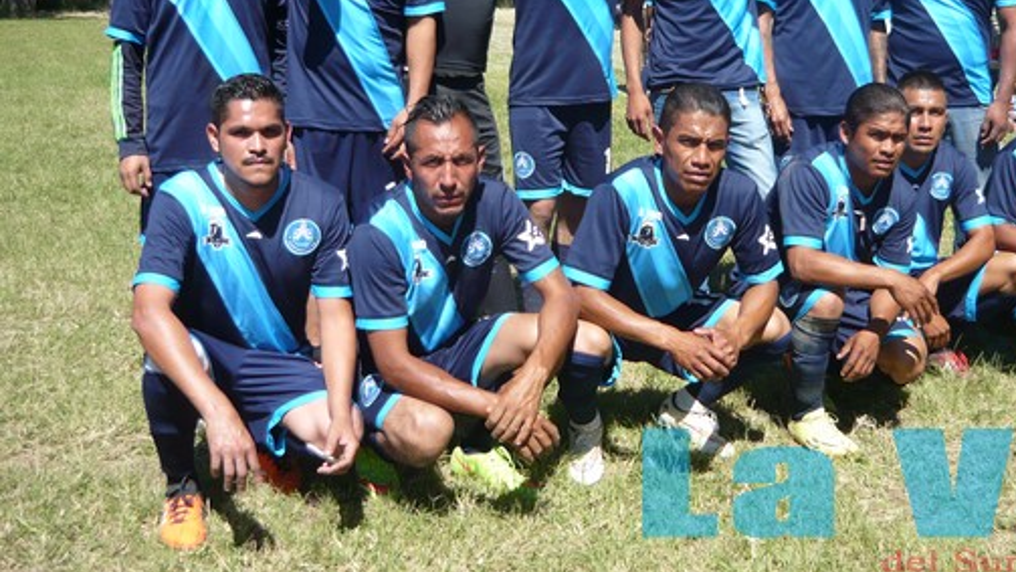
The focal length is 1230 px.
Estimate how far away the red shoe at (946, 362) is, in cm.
386.0
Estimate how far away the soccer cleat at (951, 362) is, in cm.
386.0
